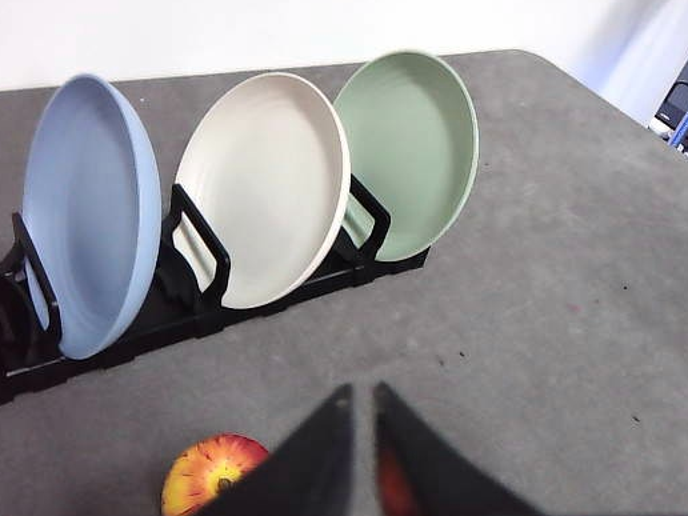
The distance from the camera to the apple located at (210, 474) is 36cm.
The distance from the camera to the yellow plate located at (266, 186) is 54cm.
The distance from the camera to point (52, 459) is 41cm.
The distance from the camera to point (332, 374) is 51cm.
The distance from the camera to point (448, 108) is 55cm.
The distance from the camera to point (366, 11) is 92cm.
